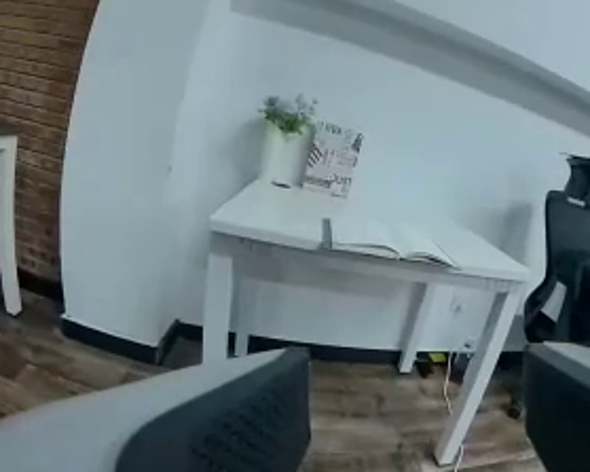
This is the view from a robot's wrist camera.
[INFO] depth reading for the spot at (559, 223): 1005 millimetres
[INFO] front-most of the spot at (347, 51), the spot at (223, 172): the spot at (347, 51)
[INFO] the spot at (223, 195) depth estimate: 1265 millimetres
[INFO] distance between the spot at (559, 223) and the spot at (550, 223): 62 millimetres
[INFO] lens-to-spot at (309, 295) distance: 1356 millimetres
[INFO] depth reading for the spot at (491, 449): 953 millimetres
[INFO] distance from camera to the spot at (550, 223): 1067 millimetres
